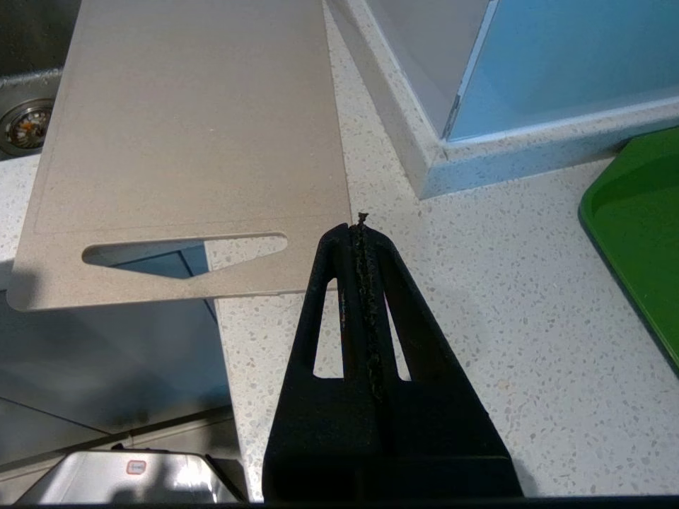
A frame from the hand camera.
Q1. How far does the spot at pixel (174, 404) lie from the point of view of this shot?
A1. approximately 85.9 cm

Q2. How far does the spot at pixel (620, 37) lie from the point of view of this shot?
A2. approximately 29.6 cm

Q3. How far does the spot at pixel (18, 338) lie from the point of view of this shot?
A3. approximately 44.7 cm

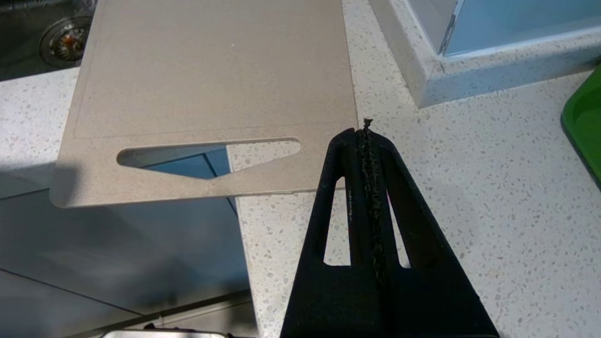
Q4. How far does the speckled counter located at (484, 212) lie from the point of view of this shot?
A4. approximately 30.6 cm

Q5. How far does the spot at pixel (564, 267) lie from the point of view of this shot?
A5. approximately 28.6 cm

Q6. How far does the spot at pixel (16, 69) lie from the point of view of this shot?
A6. approximately 67.4 cm

